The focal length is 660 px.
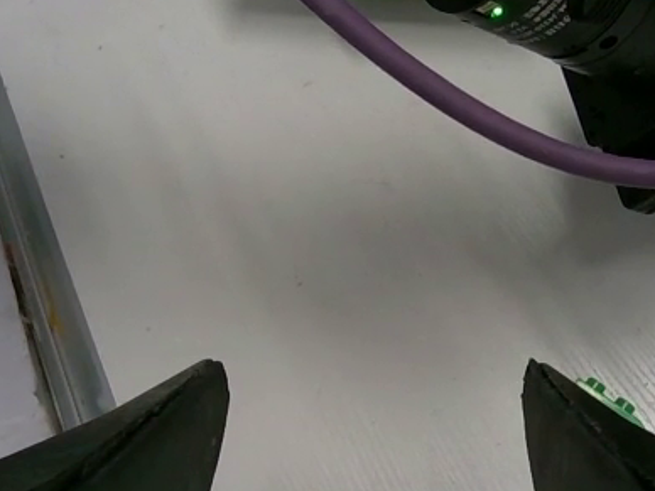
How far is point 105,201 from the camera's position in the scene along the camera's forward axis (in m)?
0.48

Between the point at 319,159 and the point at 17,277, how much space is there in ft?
0.74

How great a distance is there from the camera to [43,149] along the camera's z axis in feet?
1.71

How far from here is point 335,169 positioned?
1.396ft

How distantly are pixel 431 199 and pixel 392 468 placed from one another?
15.7cm

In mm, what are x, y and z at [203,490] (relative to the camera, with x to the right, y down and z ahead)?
(-25, 50, 133)

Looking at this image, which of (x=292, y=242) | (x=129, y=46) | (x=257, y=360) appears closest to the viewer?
(x=257, y=360)

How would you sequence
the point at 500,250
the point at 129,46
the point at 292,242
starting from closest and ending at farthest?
the point at 500,250 < the point at 292,242 < the point at 129,46

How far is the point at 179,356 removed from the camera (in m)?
0.41

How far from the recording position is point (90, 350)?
434mm

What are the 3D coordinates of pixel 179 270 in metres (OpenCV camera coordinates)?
(-0.093, 0.017, 0.434)

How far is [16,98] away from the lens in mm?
555

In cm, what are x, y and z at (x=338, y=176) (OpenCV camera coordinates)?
(0.8, -4.3, 42.3)

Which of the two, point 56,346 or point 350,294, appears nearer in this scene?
point 350,294

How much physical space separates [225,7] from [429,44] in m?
0.17

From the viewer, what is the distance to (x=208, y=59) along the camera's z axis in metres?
0.50

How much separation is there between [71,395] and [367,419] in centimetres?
19.4

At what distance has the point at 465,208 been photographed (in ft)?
1.26

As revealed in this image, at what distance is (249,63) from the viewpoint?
0.49 metres

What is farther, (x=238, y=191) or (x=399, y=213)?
(x=238, y=191)

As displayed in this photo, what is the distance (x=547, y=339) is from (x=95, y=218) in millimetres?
315

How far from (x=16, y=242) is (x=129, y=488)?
44.0 cm
